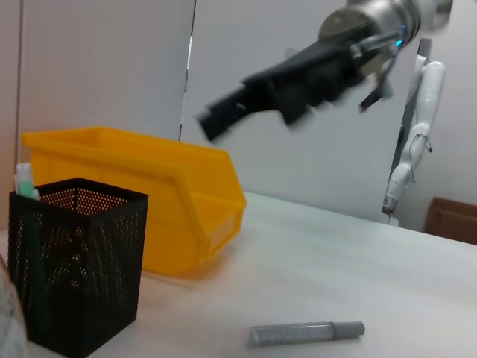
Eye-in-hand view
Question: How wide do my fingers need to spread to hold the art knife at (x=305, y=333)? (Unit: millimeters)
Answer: 16 millimeters

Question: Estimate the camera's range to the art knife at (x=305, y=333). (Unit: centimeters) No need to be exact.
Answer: 39 centimeters

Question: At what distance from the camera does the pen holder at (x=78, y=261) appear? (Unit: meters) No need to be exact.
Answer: 0.31 meters

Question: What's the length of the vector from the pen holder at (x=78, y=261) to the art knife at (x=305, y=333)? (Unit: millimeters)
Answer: 198 millimeters

